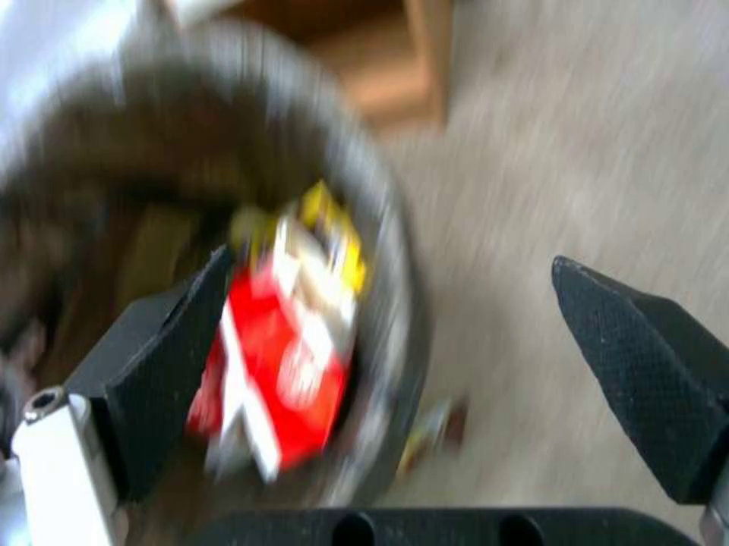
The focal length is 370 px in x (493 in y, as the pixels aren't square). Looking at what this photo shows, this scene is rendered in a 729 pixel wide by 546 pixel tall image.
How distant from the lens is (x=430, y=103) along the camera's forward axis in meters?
0.59

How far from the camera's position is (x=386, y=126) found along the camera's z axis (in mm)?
623

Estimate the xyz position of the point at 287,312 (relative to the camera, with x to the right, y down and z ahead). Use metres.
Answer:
(-0.059, 0.024, 0.283)

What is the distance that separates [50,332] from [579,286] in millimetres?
315

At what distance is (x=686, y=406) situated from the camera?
2.90 inches

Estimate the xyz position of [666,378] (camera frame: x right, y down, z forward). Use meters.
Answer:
(0.063, 0.017, 0.078)

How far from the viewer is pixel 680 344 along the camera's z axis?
7.9 centimetres

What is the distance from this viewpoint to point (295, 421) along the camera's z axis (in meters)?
0.25

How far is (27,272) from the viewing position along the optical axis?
0.24 metres

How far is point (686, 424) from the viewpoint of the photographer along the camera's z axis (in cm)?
7.4

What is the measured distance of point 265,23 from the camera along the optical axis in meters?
0.76

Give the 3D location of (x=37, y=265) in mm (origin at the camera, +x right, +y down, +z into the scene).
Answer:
(-215, -2, 242)

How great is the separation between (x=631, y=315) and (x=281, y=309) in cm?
23.3

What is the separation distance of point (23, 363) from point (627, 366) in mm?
324

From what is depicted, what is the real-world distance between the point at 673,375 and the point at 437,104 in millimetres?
561

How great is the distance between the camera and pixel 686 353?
0.252 ft
